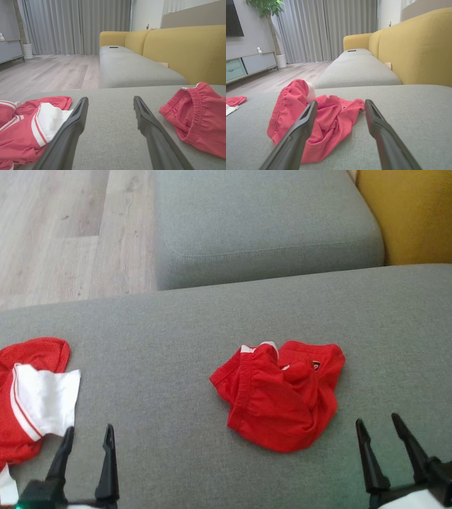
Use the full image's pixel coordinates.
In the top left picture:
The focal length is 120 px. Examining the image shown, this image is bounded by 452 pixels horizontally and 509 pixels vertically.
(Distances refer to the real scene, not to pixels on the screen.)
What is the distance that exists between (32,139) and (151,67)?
87.5 centimetres

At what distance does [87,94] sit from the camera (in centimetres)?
45.1

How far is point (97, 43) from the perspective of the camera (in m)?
3.77

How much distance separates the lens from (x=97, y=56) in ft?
11.22

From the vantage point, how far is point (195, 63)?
793 mm

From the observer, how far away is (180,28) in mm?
1044

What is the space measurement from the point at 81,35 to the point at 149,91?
3.69 meters

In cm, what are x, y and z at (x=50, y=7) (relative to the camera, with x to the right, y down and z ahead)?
(-177.8, -221.3, 322.2)

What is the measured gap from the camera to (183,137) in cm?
24.6

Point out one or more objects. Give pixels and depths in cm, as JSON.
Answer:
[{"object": "jersey", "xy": [13, 125], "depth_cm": 23.8}, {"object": "shorts", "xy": [204, 120], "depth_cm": 22.8}]

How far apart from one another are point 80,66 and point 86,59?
789 mm

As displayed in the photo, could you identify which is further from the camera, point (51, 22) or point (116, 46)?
point (51, 22)

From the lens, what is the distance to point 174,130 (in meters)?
0.28

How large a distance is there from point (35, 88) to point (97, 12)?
10.017 ft

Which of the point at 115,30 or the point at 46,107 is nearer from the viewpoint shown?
the point at 46,107

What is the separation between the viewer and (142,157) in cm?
21.8

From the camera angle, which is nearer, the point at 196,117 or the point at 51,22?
the point at 196,117

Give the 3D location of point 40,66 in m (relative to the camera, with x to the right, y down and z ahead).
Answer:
(-1.462, -0.365, 2.274)
